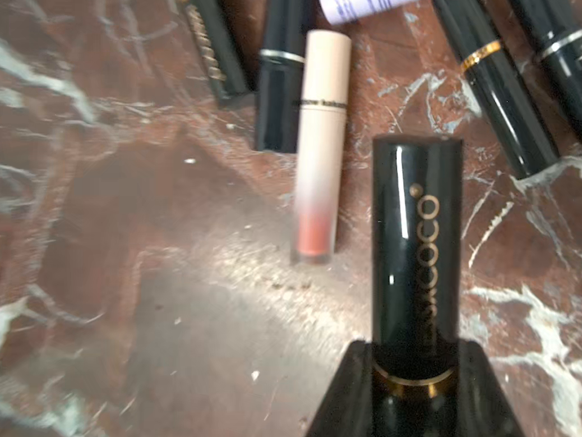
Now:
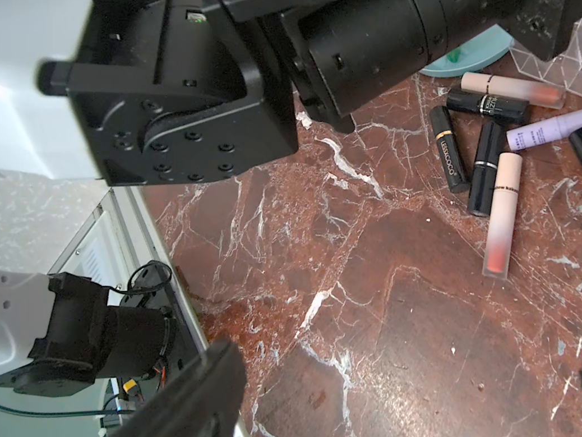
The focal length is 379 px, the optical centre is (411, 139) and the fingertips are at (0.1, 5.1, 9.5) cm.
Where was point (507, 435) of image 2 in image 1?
out of view
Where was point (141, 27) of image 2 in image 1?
out of view
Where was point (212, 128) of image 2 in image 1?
out of view
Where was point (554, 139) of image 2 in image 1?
[406, 1]
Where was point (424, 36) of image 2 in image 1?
out of view
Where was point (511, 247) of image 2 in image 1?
[339, 203]
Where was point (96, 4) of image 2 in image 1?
out of view
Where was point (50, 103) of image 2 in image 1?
out of view
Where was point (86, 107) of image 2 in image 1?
out of view
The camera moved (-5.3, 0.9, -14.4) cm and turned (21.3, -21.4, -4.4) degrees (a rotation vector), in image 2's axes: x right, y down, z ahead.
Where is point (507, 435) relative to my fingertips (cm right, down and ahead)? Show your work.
Match in image 1: out of view, so can't triangulate
Depth by eye ~ 25.1 cm
Right of the camera ~ 6.4 cm
Down from the camera ~ 18.3 cm
From the fingertips = (right, down, depth) - fingertips = (6.4, 18.3, 25.1) - (0.1, 5.1, 9.5) = (6.3, 13.2, 15.6) cm
Would closing now pinch that exact spot? no
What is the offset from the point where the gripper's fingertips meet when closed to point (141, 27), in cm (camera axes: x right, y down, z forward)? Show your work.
Match in image 1: out of view, so can't triangulate
Depth by eye ~ 15.0 cm
Right of the camera ~ -10.7 cm
Down from the camera ~ -4.1 cm
From the fingertips = (right, down, depth) - fingertips = (-10.7, -4.1, 15.0) - (0.1, 5.1, 9.5) = (-10.8, -9.2, 5.5) cm
Would closing now pinch that exact spot? no
